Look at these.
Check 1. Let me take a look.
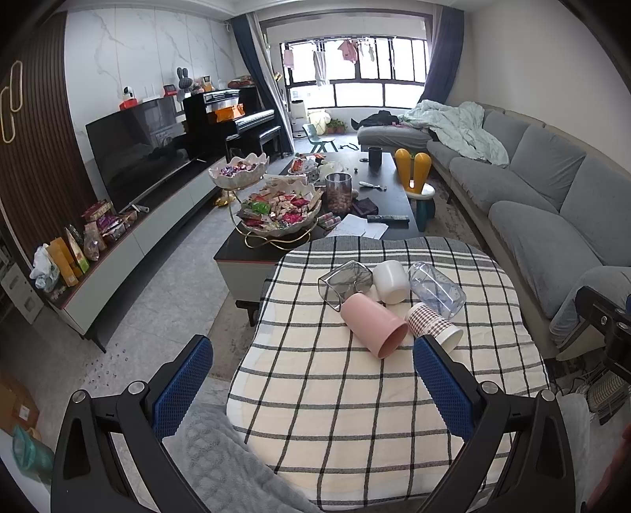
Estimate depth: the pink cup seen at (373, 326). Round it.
36 centimetres
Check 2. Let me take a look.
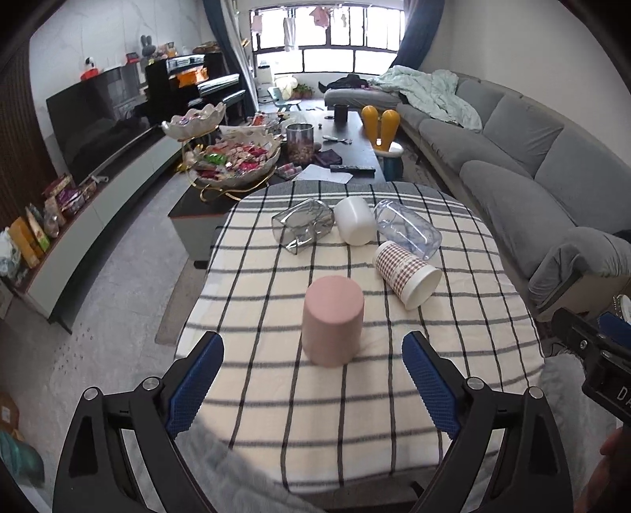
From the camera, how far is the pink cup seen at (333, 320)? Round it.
22 centimetres
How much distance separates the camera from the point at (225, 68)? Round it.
234 centimetres
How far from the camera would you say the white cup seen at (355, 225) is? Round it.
39 centimetres
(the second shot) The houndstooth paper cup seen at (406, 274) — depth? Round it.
31 centimetres
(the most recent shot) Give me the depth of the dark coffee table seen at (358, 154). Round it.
90 centimetres
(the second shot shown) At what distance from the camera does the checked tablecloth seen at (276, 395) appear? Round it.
26 centimetres
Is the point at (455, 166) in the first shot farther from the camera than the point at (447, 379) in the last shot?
yes
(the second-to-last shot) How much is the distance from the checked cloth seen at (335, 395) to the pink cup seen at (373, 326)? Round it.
12 centimetres
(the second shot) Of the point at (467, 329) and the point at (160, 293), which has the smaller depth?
the point at (467, 329)
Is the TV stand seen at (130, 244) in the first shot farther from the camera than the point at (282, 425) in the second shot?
yes
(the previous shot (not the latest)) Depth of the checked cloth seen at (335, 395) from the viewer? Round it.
34 centimetres
